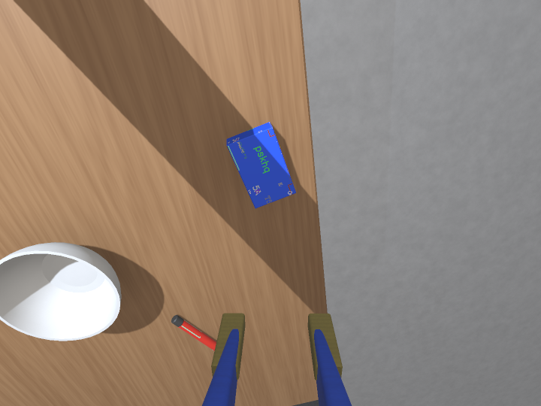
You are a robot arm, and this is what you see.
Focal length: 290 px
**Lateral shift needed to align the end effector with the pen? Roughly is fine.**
About 4 in left, I think.

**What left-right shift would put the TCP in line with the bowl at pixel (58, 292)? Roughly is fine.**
9 in left, roughly.

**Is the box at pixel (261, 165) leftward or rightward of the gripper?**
Left for the box.

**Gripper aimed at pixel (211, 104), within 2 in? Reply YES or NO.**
NO

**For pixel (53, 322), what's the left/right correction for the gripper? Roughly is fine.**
About 9 in left, I think.

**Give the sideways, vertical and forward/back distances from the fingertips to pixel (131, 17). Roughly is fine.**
Pixel (131, 17) is 4 in left, 5 in up and 6 in forward.

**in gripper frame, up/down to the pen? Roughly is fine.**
Moving 8 in down aligns it.

